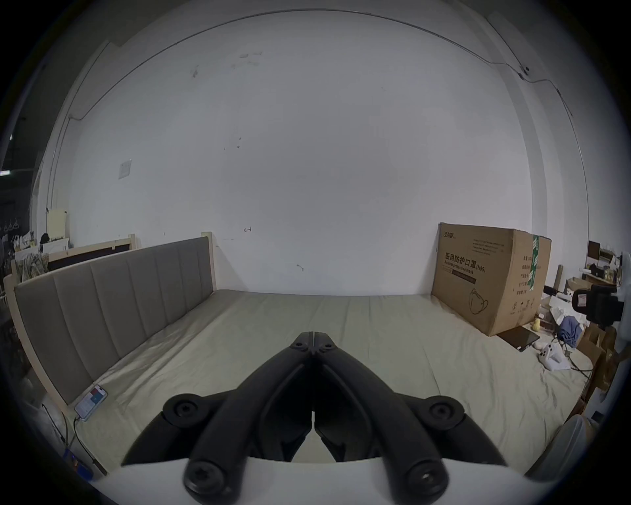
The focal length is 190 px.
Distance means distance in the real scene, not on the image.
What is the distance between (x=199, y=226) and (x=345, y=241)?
0.970m

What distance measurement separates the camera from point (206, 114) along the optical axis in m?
0.950

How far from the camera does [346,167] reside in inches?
40.66

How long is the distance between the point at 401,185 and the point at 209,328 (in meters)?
1.296

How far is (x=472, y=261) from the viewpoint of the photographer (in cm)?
76.2

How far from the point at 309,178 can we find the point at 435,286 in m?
1.100

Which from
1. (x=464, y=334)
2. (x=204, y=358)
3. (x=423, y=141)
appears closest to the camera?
(x=204, y=358)

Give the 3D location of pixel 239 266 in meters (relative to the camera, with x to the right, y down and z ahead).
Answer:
(-0.494, 0.082, 1.142)

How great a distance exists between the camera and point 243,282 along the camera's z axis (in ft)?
3.803

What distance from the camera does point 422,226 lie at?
1084mm

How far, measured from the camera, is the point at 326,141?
1.005m

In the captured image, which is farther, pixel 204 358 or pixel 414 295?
pixel 414 295

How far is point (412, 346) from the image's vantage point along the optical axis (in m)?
0.597

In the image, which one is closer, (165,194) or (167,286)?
(167,286)

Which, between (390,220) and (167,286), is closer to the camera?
(167,286)

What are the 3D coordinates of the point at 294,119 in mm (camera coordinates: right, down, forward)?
(-132, -847, 979)

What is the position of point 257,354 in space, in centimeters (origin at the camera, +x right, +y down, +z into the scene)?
(-19.8, 34.7, 55.9)

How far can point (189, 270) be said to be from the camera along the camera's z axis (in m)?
0.844

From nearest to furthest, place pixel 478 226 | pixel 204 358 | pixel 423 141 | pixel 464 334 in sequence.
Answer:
pixel 204 358
pixel 464 334
pixel 478 226
pixel 423 141

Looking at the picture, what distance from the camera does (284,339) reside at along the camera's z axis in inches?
26.07

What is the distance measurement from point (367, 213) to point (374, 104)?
76.9 cm

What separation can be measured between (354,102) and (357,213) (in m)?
0.767

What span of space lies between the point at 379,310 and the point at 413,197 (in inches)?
28.80
